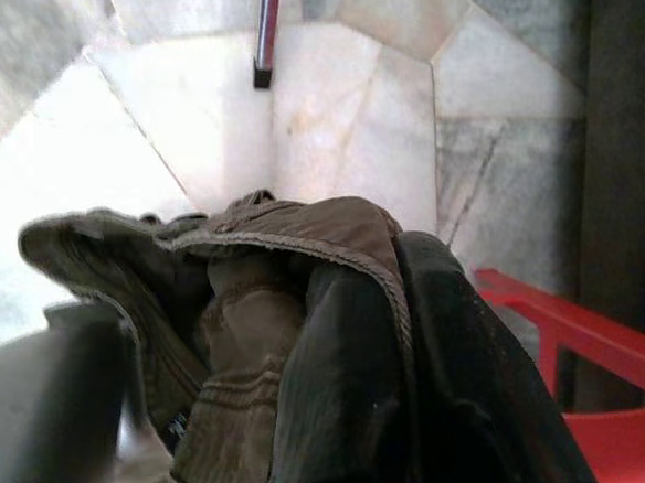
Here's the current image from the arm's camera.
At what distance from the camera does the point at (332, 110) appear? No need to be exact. 63 cm
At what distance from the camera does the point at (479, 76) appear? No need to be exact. 68 cm
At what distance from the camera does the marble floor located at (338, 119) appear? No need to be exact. 63 cm
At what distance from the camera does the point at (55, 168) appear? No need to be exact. 56 cm
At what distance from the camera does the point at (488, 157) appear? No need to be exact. 70 cm
